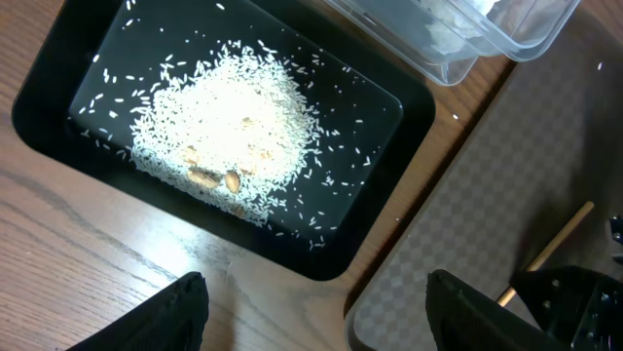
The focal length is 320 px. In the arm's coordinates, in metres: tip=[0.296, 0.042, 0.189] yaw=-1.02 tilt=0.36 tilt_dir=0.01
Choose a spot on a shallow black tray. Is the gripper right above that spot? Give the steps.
Shallow black tray: pixel (85, 19)
Going straight down, the gripper lands at: (271, 182)
Error right in the image ≈ -0.133 m
Error up in the image ≈ 0.123 m
Image right, in the arm's axes = (cos(yaw), sin(yaw)) = (cos(-1.02), sin(-1.02)) = (0.523, -0.852)
Image up, in the arm's axes = (-sin(yaw), cos(yaw)) = (0.852, 0.523)
Move = error right * image right + error up * image up = -0.133 * (0.523, -0.852) + 0.123 * (0.852, 0.523) = (0.035, 0.178) m
Goal = tip + move = (0.296, 0.042) + (0.035, 0.178) = (0.331, 0.220) m
Distance to move = sqrt(0.035^2 + 0.178^2) = 0.181 m
Lined up (within 0.02 m)? 0.181 >= 0.02, so no
